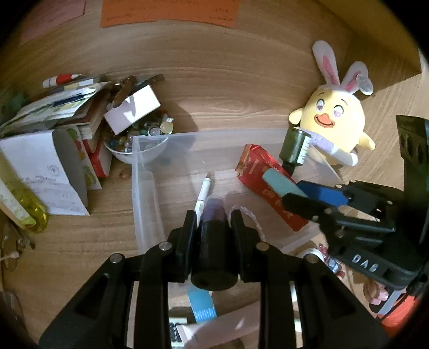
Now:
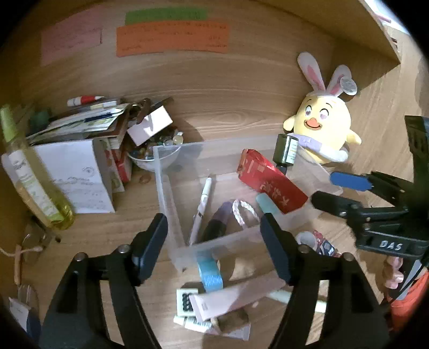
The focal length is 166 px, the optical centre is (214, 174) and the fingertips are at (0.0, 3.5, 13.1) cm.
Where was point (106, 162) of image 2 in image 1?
[78, 155]
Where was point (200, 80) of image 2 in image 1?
[199, 57]
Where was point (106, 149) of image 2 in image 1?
[76, 140]
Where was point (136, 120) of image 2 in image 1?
[113, 103]
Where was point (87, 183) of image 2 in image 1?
[55, 183]
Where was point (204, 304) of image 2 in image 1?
[195, 336]
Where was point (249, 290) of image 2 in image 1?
[244, 318]
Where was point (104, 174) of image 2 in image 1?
[74, 171]
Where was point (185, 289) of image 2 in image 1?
[172, 317]
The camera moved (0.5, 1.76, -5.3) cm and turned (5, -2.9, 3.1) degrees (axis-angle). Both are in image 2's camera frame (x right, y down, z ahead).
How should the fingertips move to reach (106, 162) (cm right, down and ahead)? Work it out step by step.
Match in image 1: (78, 155)
Lens distortion: too large to triangulate
Depth ≈ 21.5 cm
Right of the camera ≈ -16.6 cm
Down from the camera ≈ -1.7 cm
From the fingertips = (right, down, depth) - fingertips = (-16.6, -1.7, 21.5) - (0.0, 3.5, 13.1) = (-16.6, -5.2, 8.4) cm
If I closed now, would that point be between the fingertips? no
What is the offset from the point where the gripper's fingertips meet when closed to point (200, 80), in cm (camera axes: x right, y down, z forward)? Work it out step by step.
Match in image 1: (199, 57)
Lens distortion: too large to triangulate
Depth ≈ 28.6 cm
Right of the camera ≈ -2.7 cm
Down from the camera ≈ -18.3 cm
From the fingertips = (right, down, depth) - fingertips = (-2.7, -18.3, 28.6) - (0.0, 3.5, 13.1) = (-2.7, -21.8, 15.5) cm
If I closed now, would that point be between the fingertips? no
